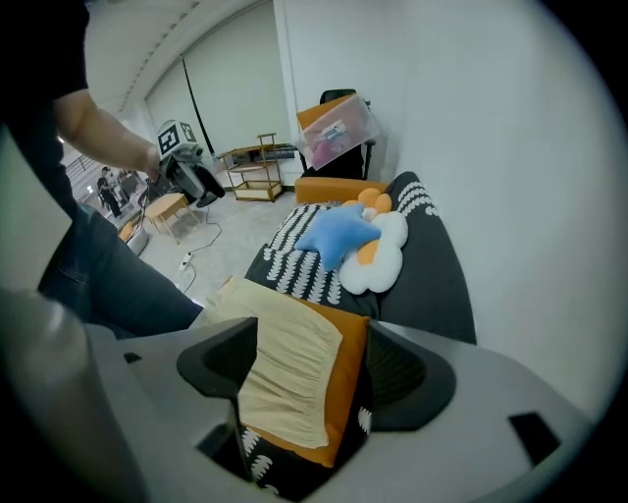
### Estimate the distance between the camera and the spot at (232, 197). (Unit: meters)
~2.126 m

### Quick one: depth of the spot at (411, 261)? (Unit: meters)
~0.351 m

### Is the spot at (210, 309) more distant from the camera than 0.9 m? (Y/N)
N

